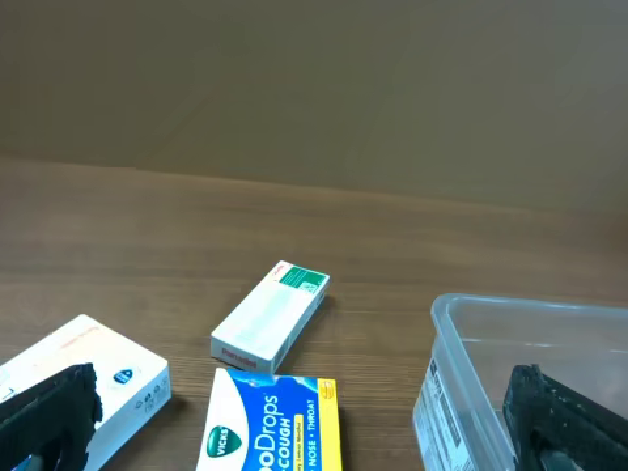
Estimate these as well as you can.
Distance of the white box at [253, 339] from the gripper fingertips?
21.7 centimetres

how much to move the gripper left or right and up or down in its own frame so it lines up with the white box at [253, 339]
3.7 centimetres to the left / 12.9 centimetres down

